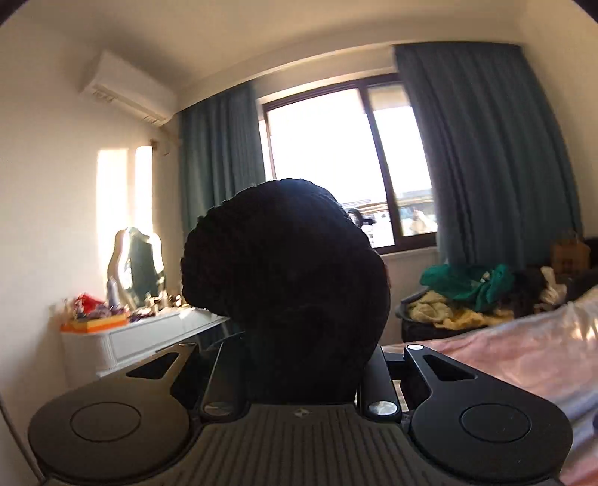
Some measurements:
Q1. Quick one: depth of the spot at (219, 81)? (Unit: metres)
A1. ~1.891 metres

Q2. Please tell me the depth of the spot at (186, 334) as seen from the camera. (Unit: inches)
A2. ~56.4 inches

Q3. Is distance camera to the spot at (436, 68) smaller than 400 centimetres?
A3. yep

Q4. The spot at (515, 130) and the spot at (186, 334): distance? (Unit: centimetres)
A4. ~253.5 centimetres

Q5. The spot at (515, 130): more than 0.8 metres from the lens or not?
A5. yep

